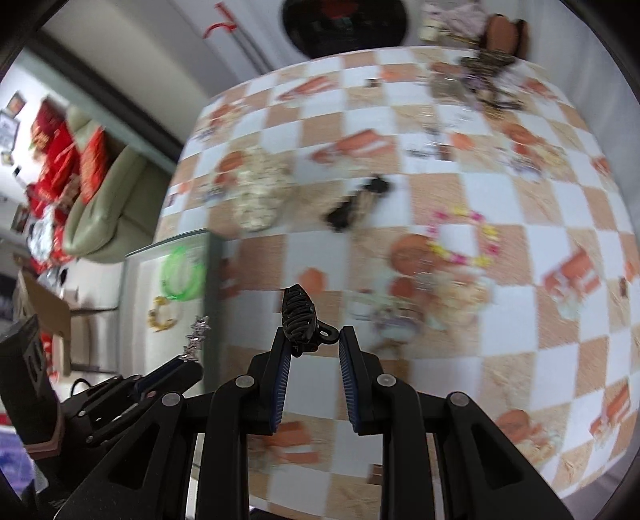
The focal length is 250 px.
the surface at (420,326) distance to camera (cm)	20.2
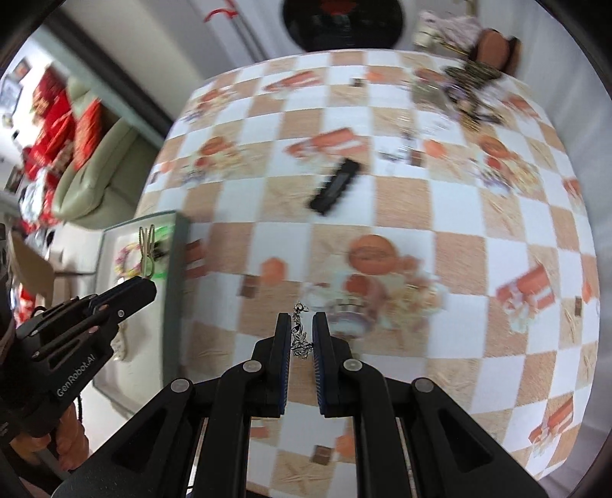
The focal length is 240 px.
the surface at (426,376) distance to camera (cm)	18.3
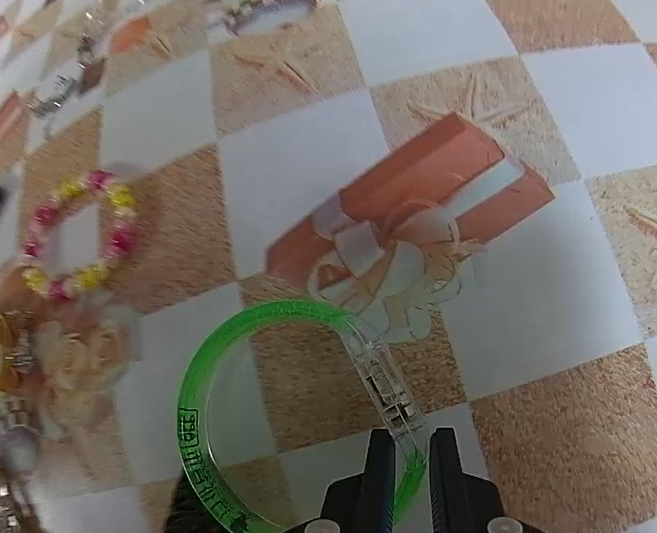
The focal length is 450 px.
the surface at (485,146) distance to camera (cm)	15.6
